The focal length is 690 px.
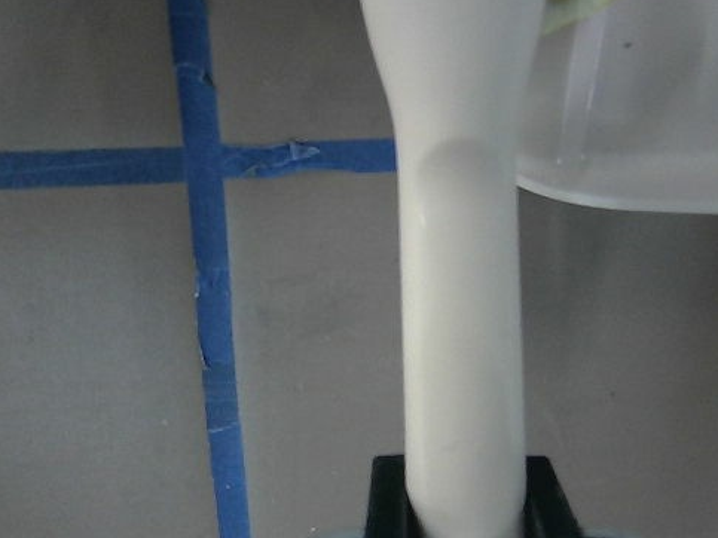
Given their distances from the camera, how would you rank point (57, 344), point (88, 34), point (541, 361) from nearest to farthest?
point (88, 34), point (57, 344), point (541, 361)

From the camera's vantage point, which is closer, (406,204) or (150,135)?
(406,204)

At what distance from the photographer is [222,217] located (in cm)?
20.2

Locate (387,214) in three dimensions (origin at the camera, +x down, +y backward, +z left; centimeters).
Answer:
(-1.6, -20.8, -0.9)

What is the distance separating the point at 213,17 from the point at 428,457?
0.127m

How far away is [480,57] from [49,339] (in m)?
0.151

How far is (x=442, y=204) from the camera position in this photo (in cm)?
13.0

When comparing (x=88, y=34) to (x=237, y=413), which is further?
(x=237, y=413)

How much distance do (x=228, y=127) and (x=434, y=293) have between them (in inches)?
3.64

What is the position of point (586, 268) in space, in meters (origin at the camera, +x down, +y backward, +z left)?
(0.000, -0.221, -0.074)

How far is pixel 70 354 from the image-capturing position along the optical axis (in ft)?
0.689

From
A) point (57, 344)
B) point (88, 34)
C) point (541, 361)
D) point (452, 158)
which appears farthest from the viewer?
point (541, 361)

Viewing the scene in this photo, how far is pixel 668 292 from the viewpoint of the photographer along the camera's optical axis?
22.7 cm

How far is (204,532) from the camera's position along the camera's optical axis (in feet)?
0.767

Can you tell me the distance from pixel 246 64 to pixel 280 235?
0.162 ft

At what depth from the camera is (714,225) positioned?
22.2 cm

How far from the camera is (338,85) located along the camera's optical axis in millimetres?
194

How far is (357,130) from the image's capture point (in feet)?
0.653

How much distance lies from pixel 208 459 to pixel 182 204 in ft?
0.275

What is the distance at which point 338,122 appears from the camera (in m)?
0.197

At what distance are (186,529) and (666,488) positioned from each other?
172 mm

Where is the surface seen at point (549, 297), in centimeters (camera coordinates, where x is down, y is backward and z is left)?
(1.0, -22.2, -6.2)
